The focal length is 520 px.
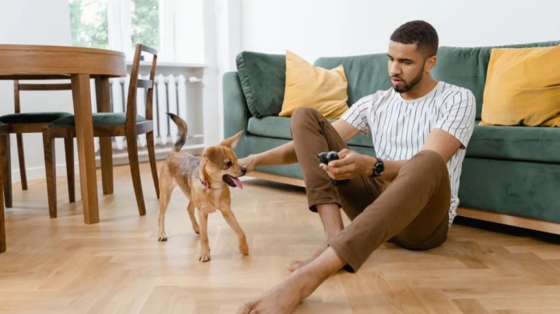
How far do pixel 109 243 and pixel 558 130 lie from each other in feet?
6.17

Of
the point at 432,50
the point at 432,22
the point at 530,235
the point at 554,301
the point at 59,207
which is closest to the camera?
the point at 554,301

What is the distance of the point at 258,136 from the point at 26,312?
6.78ft

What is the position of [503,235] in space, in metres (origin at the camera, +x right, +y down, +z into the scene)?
(0.98, 0.34, 2.25)

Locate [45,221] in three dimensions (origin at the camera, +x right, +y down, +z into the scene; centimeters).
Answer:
(-116, 32, 256)

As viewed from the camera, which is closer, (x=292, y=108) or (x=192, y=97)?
(x=292, y=108)

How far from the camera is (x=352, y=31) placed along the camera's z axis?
3.97 metres

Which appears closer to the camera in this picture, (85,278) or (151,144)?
(85,278)

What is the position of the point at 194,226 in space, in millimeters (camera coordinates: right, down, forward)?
(-377, 308, 2279)

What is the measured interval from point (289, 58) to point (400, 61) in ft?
5.65

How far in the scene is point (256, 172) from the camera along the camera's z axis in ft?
11.5

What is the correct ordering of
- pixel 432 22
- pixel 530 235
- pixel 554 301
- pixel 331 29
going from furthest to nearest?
pixel 331 29 → pixel 432 22 → pixel 530 235 → pixel 554 301

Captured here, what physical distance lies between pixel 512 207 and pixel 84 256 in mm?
1752

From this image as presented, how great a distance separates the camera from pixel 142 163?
4.62 metres

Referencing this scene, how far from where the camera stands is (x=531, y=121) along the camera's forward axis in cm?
229

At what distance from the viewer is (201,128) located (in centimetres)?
519

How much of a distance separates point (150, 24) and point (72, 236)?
3.11m

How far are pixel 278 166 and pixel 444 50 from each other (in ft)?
3.96

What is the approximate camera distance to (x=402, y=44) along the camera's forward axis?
5.96 feet

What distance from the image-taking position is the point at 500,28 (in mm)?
3115

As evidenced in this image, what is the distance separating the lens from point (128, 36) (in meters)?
4.69

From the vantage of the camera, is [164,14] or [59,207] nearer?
[59,207]

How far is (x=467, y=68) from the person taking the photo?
2824 millimetres
